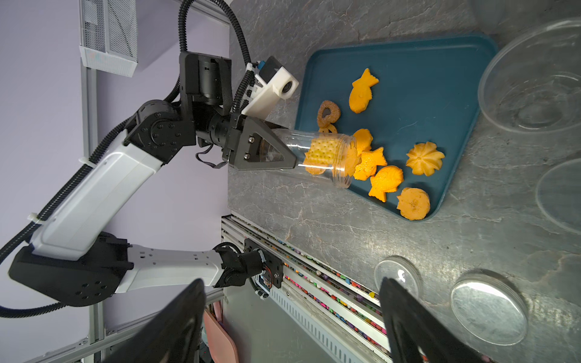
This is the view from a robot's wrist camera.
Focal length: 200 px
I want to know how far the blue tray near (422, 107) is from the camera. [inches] 11.0 in
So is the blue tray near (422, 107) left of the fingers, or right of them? right
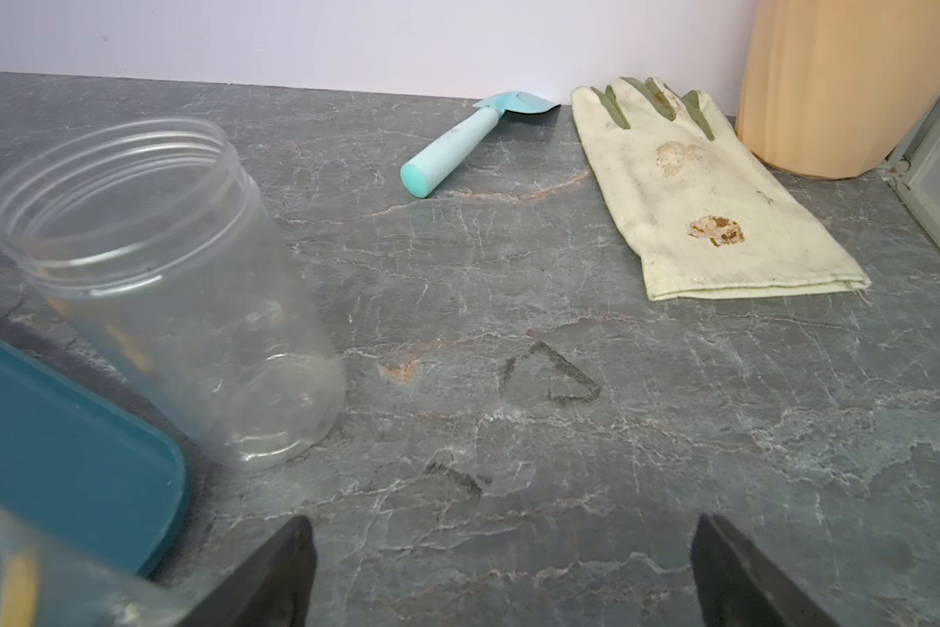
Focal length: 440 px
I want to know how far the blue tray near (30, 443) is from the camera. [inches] 8.0 in
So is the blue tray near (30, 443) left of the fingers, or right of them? left
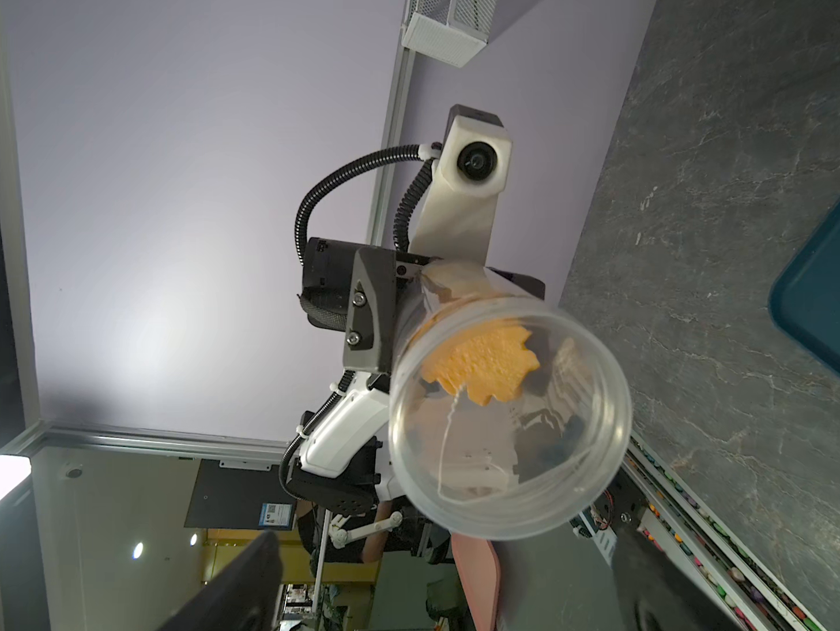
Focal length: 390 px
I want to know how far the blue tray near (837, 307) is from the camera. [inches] 13.0 in
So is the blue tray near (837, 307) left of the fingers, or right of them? right
